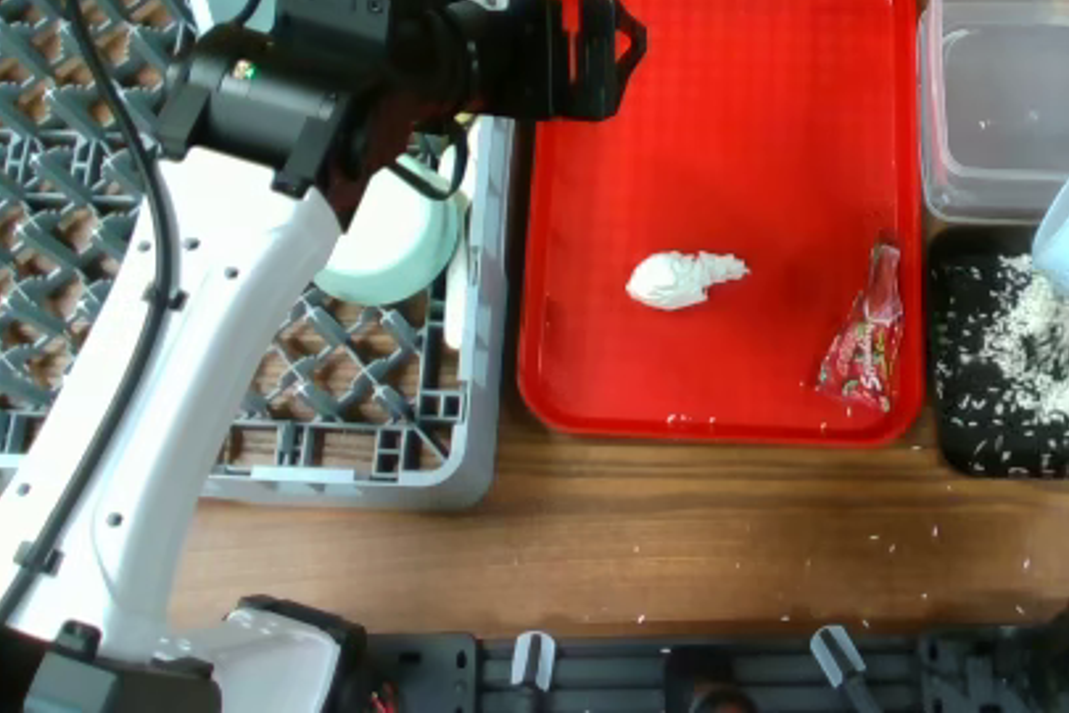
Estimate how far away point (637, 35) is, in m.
0.67
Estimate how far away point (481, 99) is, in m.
0.61
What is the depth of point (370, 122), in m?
0.48
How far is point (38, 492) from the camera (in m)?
0.41
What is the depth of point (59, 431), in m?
0.41
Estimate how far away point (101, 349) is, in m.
0.43
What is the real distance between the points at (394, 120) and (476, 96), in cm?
10.2
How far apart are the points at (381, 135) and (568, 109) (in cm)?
15.4
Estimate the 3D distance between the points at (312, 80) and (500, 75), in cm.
15.5
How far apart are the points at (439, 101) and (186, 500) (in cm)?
22.4
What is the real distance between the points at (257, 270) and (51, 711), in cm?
15.7
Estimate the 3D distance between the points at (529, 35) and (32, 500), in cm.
31.4
